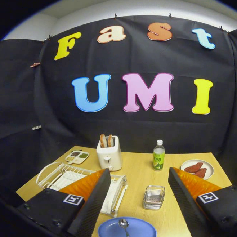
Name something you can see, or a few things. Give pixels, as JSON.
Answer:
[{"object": "blue plate", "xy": [112, 235]}]

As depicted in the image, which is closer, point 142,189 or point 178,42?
point 142,189

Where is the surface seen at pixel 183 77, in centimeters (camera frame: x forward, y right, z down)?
(69.4, 44.1, -34.2)

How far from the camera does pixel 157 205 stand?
0.29 meters

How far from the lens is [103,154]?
1.897 ft

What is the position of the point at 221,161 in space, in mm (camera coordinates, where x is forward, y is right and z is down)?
(707, 936, 462)

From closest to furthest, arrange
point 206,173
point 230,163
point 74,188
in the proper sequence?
1. point 74,188
2. point 206,173
3. point 230,163

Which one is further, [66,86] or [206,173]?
[66,86]

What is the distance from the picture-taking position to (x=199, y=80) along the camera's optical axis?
66.9 cm

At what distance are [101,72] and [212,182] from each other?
3.488ft

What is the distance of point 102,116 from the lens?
2.929 ft

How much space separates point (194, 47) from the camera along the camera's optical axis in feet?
1.97

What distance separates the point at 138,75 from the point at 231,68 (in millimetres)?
827

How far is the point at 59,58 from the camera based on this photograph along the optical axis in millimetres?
872

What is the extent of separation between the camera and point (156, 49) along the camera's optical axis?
685 mm

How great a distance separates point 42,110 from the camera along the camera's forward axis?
0.98m

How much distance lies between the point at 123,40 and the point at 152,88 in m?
0.51

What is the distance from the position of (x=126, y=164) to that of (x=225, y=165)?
36.14 inches
